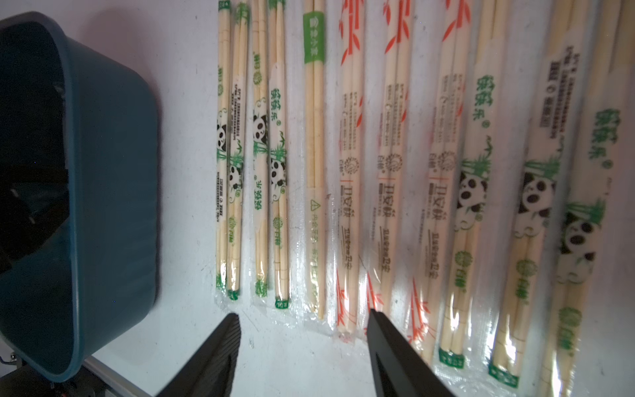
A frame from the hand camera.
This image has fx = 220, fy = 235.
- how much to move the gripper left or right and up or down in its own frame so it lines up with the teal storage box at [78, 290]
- Left by 0.150 m, then down by 0.026 m.
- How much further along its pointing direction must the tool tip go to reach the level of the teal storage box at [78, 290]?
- 0.040 m.
